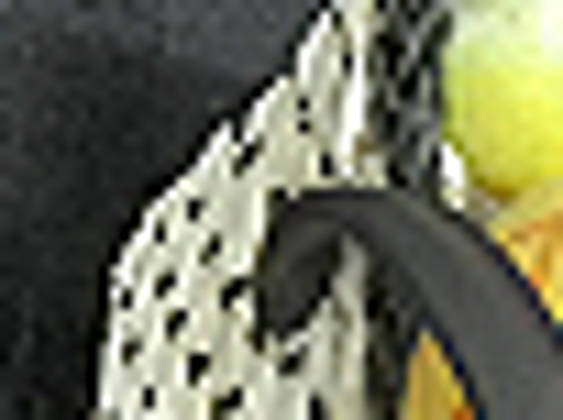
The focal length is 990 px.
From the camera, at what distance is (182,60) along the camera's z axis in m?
0.45

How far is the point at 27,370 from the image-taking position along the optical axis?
0.39m

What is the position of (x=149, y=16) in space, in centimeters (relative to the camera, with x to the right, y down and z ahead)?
(-5.5, -8.2, 45.0)

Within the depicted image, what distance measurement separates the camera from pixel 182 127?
447 millimetres

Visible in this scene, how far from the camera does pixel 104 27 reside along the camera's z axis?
439 millimetres

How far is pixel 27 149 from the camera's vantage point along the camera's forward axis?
0.41 m

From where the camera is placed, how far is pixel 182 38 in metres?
0.46

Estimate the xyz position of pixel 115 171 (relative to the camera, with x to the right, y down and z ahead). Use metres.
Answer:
(-0.067, -0.015, 0.427)

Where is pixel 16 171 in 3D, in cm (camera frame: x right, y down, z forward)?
(-10.2, -1.4, 40.7)

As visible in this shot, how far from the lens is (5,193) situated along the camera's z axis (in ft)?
1.32

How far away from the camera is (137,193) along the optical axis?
1.412 feet

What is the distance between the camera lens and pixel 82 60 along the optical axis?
0.43 m
